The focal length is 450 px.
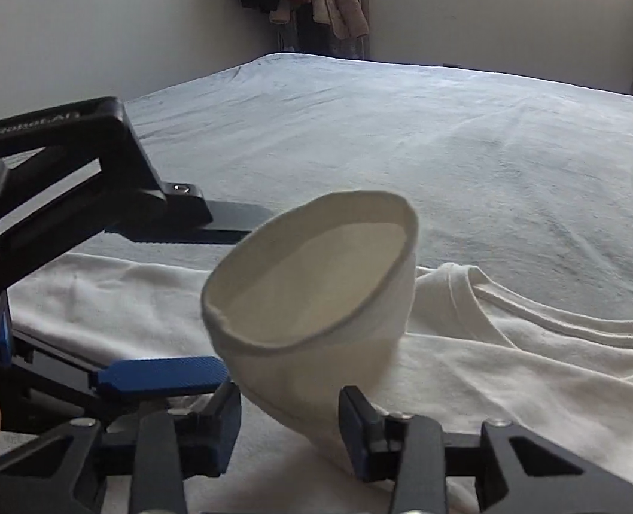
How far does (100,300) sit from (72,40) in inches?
65.52

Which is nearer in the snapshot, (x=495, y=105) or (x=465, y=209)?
(x=465, y=209)

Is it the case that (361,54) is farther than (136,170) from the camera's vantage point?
Yes

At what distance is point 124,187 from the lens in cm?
11.9

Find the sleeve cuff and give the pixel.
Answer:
(315, 283)

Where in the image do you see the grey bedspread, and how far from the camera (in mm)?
(464, 157), 511 mm

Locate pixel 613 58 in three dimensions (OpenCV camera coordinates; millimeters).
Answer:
(1502, -1014, 1709)

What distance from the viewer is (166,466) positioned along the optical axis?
0.222ft

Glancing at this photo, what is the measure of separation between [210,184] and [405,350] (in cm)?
32.3

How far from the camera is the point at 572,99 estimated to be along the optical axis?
87.7 cm

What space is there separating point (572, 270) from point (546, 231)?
61 mm

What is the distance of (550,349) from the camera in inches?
8.72

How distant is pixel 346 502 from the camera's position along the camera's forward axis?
15.7 centimetres

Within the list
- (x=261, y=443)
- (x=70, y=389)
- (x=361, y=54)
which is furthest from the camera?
(x=361, y=54)

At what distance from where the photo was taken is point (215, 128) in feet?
2.343

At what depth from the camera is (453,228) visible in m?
0.354

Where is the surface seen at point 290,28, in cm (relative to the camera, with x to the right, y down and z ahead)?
(-13.1, -132.0, 232.8)

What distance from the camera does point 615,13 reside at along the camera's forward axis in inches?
62.56

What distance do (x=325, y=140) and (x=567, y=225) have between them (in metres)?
0.344
